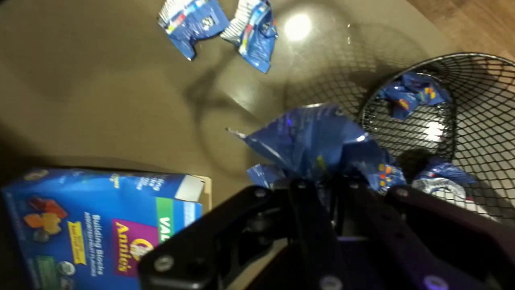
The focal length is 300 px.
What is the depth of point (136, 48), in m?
0.372
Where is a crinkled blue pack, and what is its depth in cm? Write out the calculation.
Position in the image: (413, 91)
Endpoints: (404, 73), (417, 105)
Apparent span = √((417 - 404)² + (105 - 73)²) = 35 px
Real span ≈ 4.0 cm
Distance = focal length × real span / apparent span = 300 × 4.0 / 35 = 34.3 cm
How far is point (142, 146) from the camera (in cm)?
41.1
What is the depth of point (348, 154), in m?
0.139
